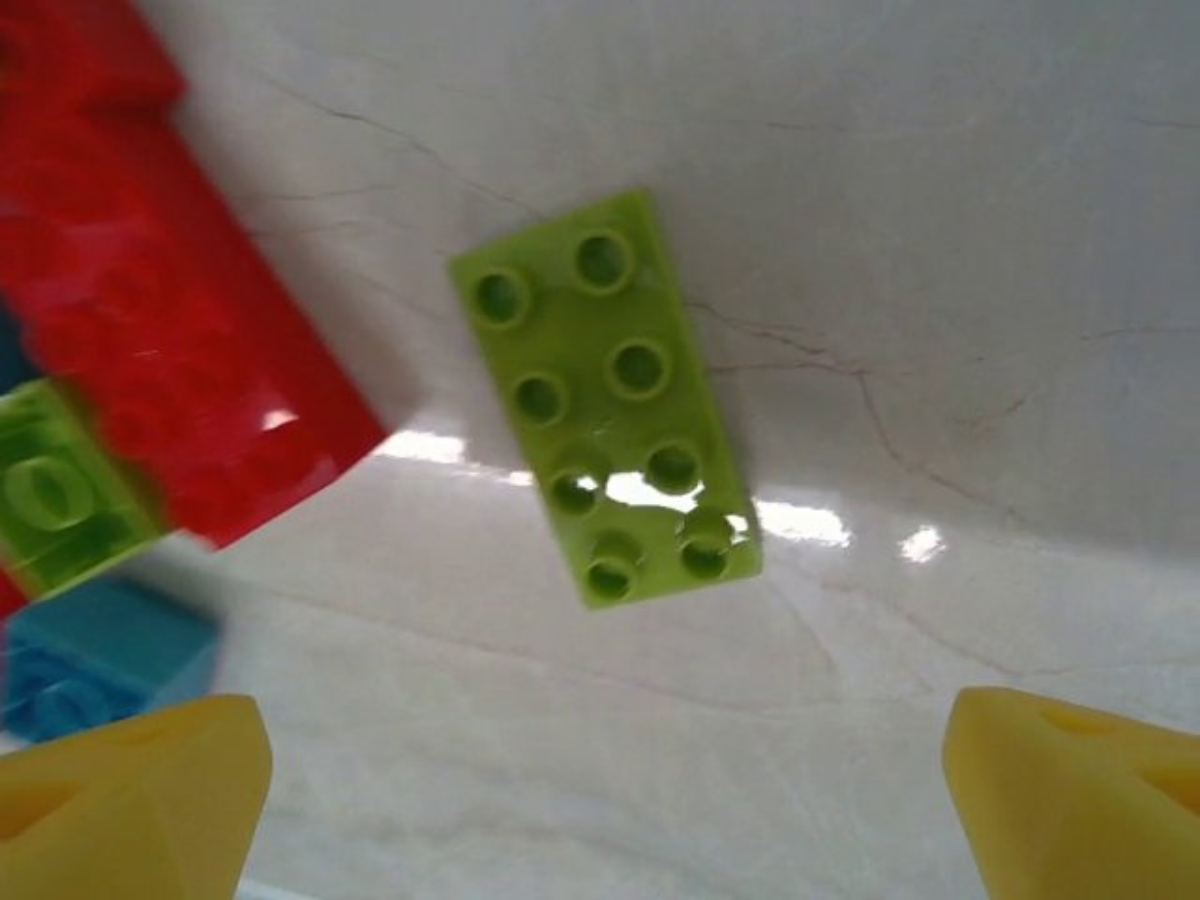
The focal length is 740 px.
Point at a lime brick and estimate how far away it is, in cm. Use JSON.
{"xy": [572, 300], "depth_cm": 10.9}
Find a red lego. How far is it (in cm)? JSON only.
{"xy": [143, 299], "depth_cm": 11.1}
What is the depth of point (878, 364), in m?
0.113
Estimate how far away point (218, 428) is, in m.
0.118
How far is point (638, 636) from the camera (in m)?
0.140
